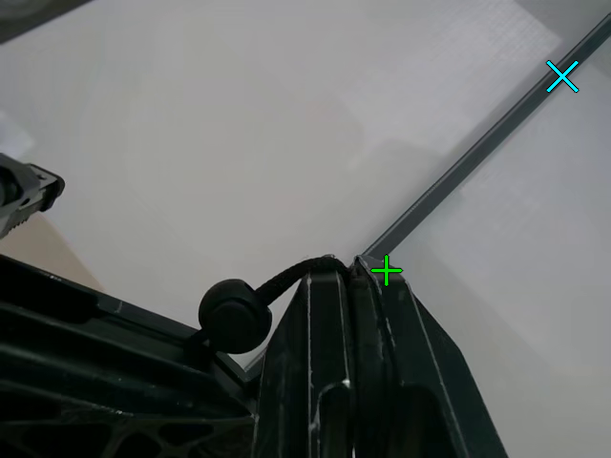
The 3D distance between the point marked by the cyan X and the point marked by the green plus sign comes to 776 mm.
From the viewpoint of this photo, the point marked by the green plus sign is 84 mm away.
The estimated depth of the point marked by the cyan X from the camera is 655 mm.
